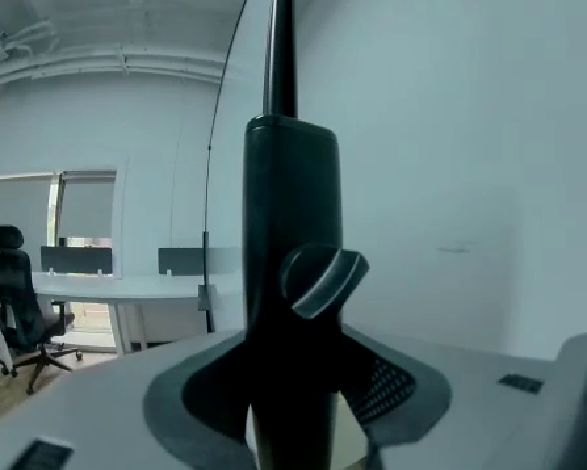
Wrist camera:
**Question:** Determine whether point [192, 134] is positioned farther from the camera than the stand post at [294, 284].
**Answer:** yep

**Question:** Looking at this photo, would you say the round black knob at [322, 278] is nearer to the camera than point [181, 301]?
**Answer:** yep

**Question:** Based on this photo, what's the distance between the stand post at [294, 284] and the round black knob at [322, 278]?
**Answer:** Looks like 11 mm.

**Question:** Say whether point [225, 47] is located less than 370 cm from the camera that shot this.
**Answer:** yep

